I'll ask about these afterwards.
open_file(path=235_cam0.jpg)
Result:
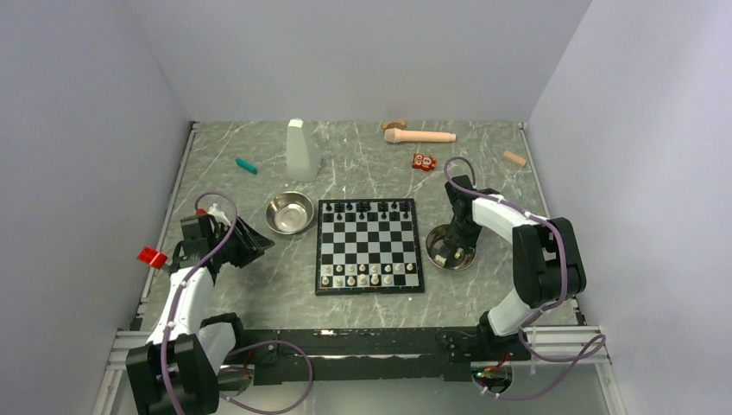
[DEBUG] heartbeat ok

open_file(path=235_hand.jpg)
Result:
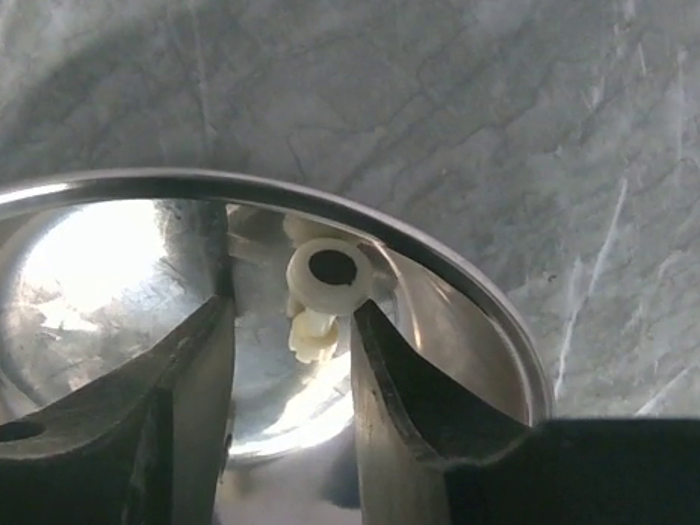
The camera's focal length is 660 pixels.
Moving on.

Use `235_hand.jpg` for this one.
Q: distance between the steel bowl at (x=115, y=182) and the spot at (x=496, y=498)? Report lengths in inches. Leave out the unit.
2.5
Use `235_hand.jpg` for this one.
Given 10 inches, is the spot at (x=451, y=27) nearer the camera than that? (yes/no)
Yes.
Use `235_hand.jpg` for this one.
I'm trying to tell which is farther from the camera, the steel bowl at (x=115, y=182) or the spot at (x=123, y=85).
spot at (x=123, y=85)
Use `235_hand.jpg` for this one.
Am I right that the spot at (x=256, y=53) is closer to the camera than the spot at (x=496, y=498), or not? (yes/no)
No.
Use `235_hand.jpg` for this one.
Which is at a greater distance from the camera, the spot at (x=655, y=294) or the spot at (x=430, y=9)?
spot at (x=655, y=294)
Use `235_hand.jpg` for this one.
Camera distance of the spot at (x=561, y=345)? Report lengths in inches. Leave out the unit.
6.8
